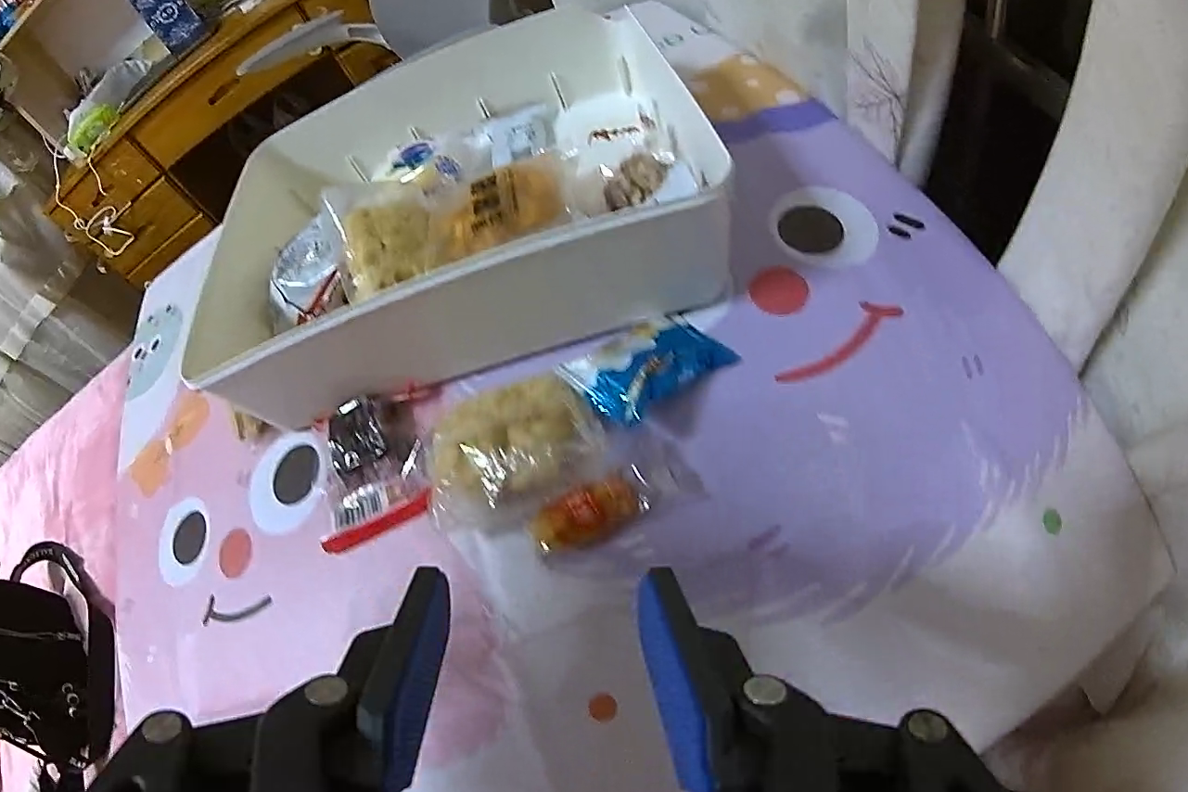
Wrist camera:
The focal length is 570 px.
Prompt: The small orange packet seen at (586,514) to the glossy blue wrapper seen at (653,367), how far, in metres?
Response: 0.072

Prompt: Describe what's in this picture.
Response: A gripper faces a table with a cartoon-face tablecloth, where several wrapped snacks lie in front of a white bin holding more packaged snacks, with a wooden desk in the background.

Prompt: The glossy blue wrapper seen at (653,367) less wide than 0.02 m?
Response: No

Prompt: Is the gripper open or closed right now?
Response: The gripper is open.

